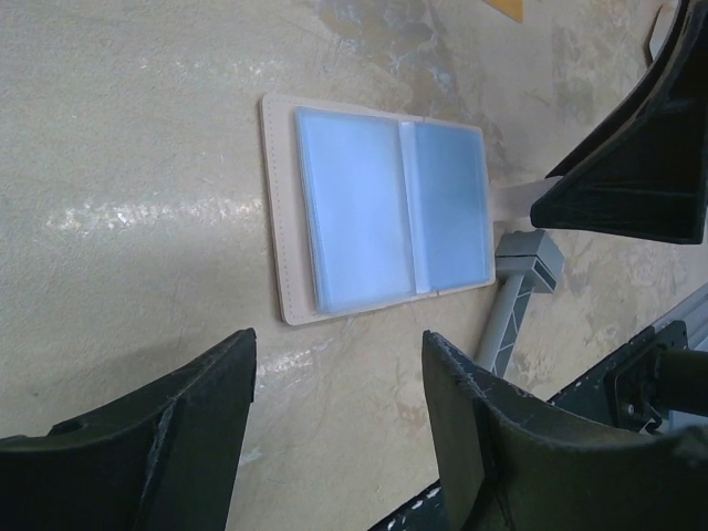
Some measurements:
Input: How far is the point at <428, 496> from me, looking through this camera?
[a] 13.0 cm
[b] 25.2 cm
Output: [b]
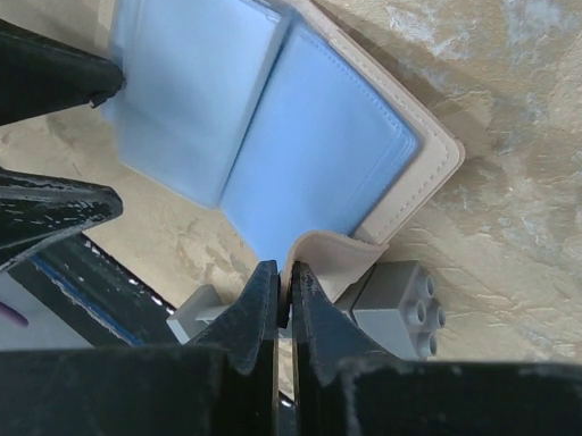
Input: How far is the point at <279, 176> from me, looking through this camera?
[a] 9.2 cm
[b] 17.5 cm
Output: [b]
